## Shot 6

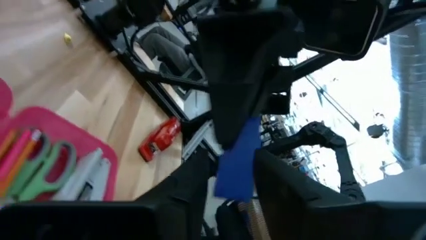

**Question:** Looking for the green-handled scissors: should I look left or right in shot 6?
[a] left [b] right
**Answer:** [a]

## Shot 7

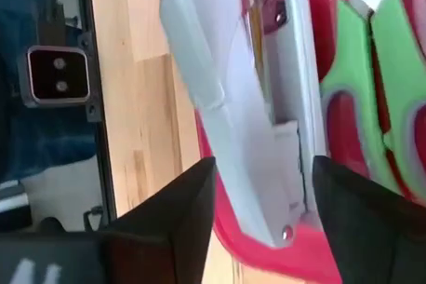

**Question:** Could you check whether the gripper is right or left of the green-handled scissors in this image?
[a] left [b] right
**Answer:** [a]

